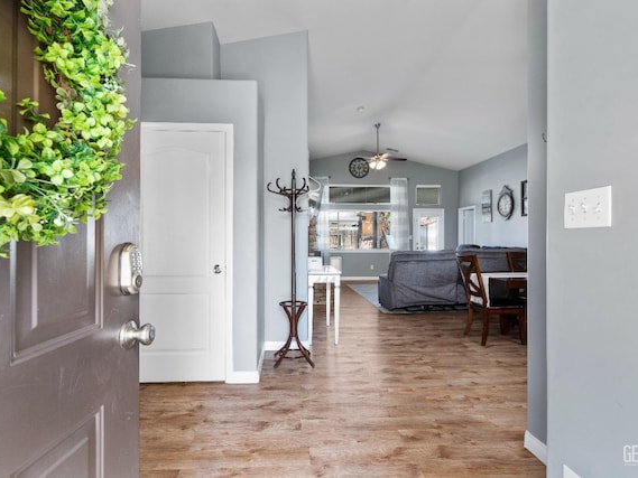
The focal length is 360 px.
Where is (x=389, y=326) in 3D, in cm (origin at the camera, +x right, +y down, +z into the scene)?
(90, 112, 462)

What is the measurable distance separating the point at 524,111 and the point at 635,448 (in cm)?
615

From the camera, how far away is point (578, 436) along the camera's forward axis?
3.85ft

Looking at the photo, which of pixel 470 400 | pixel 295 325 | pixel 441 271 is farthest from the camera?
pixel 441 271

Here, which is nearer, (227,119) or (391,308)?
(227,119)

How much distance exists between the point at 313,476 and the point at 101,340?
4.69 feet

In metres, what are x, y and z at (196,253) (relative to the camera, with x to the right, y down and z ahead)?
(-0.95, 0.11, 2.75)

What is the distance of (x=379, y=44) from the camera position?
164 inches

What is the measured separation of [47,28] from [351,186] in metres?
9.61

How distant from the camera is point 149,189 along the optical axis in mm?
2706

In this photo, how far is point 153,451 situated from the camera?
1.89 meters

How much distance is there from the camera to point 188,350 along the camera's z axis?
2.77 meters

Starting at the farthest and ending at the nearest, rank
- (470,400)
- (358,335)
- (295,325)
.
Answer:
(358,335) → (295,325) → (470,400)

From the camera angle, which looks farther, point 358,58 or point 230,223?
point 358,58

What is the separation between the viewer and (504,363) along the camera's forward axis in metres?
3.28

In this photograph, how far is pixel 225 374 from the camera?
2792 mm

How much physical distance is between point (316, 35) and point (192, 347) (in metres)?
3.35

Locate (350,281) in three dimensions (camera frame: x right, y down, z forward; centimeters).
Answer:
(84, 115, 976)

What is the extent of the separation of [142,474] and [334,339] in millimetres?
2530

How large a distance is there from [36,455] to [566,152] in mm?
1555

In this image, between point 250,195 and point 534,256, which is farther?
point 250,195

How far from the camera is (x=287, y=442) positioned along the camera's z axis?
1993 millimetres

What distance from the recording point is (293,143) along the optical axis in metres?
3.69
